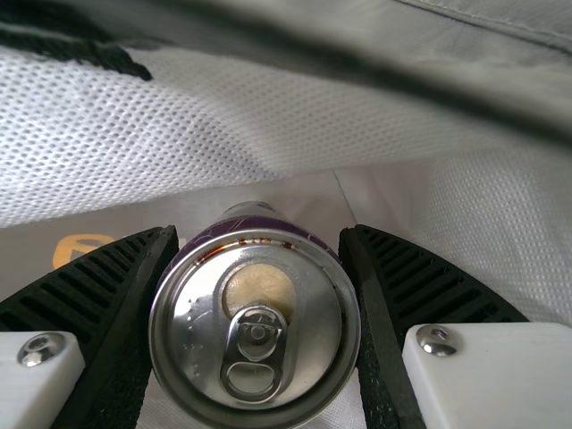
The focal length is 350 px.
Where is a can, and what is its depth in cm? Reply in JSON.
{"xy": [255, 317], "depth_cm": 8.9}
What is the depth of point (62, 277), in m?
0.087
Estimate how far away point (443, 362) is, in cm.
6.0
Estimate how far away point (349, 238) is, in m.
0.111
